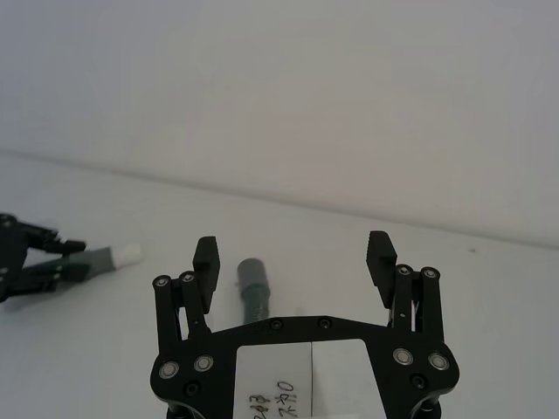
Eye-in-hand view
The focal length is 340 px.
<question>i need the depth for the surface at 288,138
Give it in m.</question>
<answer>0.437</answer>
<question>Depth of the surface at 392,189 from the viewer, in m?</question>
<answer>0.424</answer>
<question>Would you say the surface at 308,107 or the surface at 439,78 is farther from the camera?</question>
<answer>surface at 308,107</answer>
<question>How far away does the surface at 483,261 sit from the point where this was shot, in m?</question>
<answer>0.391</answer>
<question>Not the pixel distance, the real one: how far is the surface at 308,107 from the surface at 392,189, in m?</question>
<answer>0.144</answer>
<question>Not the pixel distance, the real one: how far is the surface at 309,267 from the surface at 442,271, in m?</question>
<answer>0.145</answer>
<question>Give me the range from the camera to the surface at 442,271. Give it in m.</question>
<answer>0.372</answer>
